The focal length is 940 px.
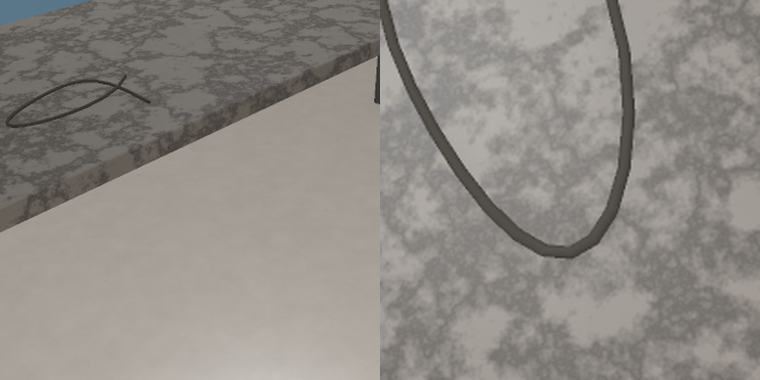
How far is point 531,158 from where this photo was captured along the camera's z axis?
1.191 ft

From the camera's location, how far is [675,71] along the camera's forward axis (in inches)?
14.21

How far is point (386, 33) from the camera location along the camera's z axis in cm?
39.1

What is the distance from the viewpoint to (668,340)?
1.080ft

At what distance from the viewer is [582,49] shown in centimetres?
37.3

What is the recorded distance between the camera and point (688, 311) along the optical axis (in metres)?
0.331

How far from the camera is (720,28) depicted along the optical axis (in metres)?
0.362

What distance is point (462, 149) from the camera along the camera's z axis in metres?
0.371
